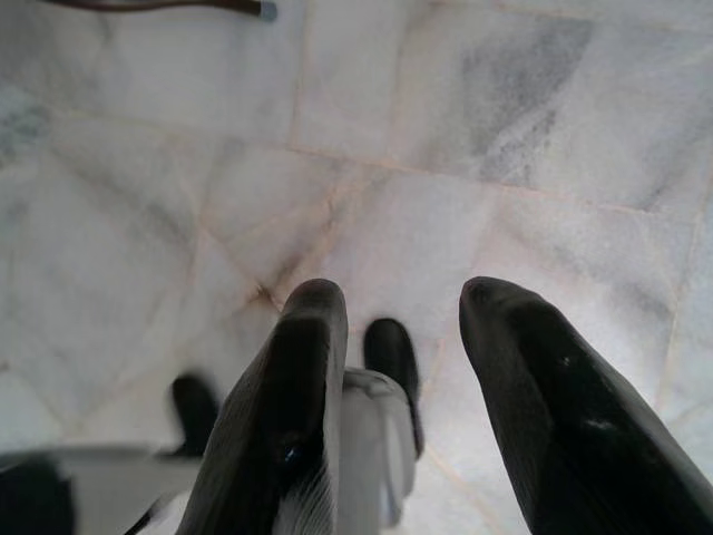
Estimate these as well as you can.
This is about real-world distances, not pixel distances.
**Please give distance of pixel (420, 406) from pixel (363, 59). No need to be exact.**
20 inches

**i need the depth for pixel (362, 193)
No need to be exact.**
26 inches

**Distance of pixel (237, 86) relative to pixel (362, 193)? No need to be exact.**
10 inches

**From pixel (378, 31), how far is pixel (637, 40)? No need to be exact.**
14 inches

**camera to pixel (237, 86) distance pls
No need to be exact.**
27 inches

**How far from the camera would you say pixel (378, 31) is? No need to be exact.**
26 inches

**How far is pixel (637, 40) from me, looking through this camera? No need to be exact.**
24 inches

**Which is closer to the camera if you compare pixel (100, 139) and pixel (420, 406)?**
pixel (420, 406)

